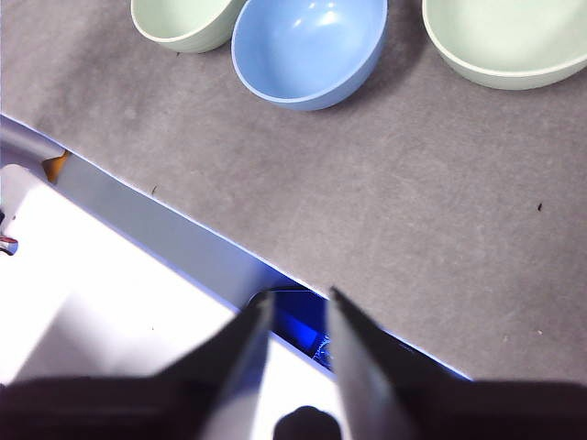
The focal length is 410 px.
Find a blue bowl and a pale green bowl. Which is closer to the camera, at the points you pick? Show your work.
Blue bowl: pixel (304, 54), depth ≈ 39.1 cm
Pale green bowl: pixel (512, 45), depth ≈ 32.3 cm
Comparison: 32.3 < 39.1
Closer to the camera: pale green bowl
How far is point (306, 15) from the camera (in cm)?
39.0
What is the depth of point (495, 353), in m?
0.28
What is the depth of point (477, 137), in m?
0.32
